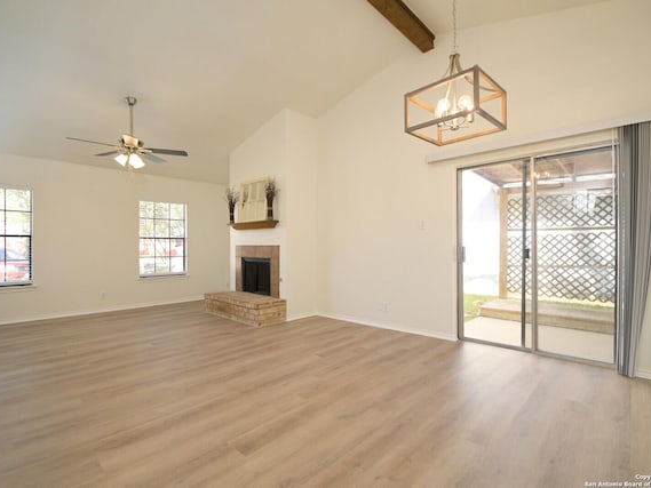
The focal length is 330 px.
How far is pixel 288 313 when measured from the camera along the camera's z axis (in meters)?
5.44

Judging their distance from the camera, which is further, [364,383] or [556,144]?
[556,144]

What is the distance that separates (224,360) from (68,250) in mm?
4341

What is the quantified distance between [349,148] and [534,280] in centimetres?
327

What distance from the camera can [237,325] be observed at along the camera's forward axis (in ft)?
16.9

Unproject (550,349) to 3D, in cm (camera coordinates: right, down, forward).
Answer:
(250, 117, 377)

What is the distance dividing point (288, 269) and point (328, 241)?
0.87 metres

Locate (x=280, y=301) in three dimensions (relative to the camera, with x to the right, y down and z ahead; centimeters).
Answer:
(-72, 92, 533)

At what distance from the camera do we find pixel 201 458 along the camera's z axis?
1.92 meters

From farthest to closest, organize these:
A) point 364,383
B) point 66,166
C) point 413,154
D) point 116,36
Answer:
point 66,166
point 413,154
point 116,36
point 364,383

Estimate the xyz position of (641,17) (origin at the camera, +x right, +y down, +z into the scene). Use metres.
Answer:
(2.95, -2.12, 3.19)

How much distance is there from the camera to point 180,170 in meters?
6.93

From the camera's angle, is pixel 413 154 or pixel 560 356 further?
pixel 413 154

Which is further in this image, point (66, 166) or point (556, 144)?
point (66, 166)

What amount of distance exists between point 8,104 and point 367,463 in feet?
19.1

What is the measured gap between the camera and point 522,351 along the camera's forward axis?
3884 millimetres

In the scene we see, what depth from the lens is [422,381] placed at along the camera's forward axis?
305 cm

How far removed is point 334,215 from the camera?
5.73m

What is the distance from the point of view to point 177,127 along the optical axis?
533cm

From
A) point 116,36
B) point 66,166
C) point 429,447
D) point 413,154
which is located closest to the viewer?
point 429,447

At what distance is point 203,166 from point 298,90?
2.87 metres

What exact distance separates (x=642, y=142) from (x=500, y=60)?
1728 millimetres
